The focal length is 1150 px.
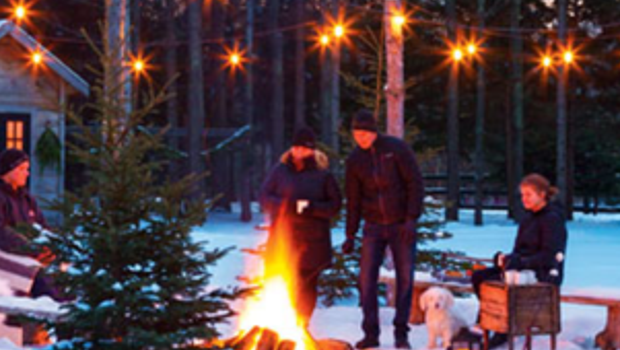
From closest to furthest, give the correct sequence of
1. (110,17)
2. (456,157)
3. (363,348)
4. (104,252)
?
(104,252)
(363,348)
(110,17)
(456,157)

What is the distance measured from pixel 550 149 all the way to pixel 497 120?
6.02ft

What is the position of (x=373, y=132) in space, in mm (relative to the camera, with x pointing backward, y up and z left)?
(-10253, 373, -559)

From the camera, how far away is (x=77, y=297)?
701 centimetres

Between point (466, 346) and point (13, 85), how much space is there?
1830 cm

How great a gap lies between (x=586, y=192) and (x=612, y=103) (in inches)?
134

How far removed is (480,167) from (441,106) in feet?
13.1

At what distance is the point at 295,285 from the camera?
400 inches

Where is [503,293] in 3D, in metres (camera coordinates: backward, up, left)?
(-9.12, -0.92, -1.50)

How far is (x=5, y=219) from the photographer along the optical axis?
9475mm

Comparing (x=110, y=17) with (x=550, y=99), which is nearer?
(x=110, y=17)

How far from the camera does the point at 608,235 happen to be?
26.7 meters

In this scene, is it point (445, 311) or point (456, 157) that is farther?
point (456, 157)

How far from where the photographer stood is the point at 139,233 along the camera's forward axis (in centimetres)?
645

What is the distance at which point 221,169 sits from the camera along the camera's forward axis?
127 feet

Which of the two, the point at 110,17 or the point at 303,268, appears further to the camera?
the point at 110,17

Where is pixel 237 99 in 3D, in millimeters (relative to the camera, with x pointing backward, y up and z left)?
(-43134, 2826, 2709)

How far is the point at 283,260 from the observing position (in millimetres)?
10133

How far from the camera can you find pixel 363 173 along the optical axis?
10.4 m

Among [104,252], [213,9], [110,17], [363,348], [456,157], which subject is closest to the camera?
[104,252]

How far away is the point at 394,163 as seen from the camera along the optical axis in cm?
1031

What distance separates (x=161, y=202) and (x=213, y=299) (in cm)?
77

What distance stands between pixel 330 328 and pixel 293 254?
1844 mm
